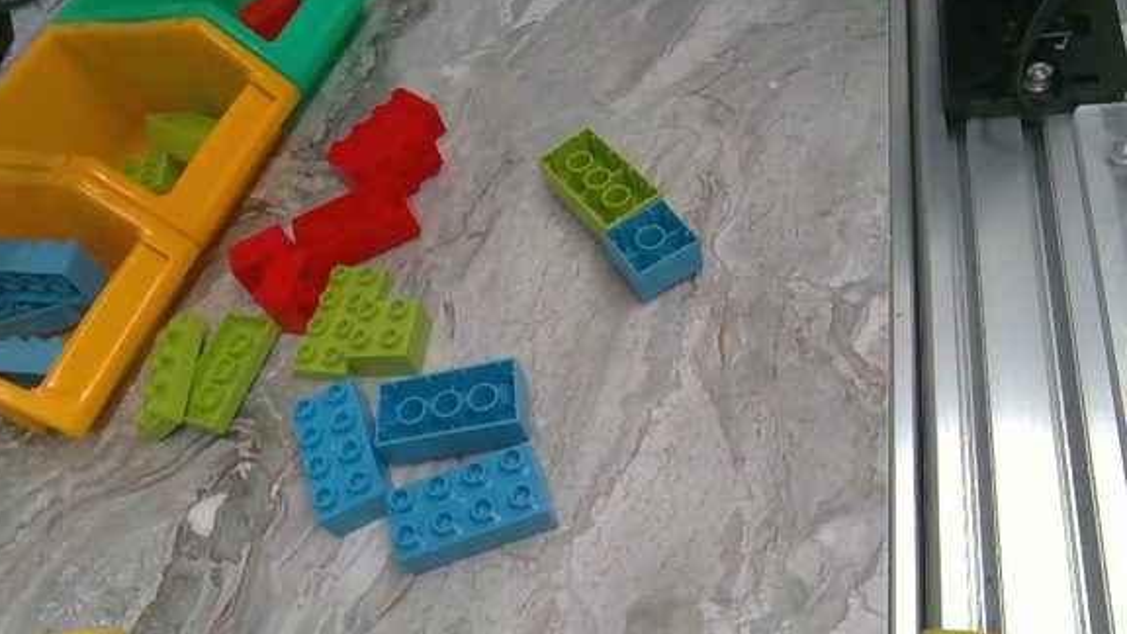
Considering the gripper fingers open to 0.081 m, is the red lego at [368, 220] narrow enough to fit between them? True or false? True
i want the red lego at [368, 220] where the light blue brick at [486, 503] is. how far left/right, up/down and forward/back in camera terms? 0.065 m right; 0.133 m down; 0.100 m back
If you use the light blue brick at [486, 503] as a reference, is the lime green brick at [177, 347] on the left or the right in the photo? Left
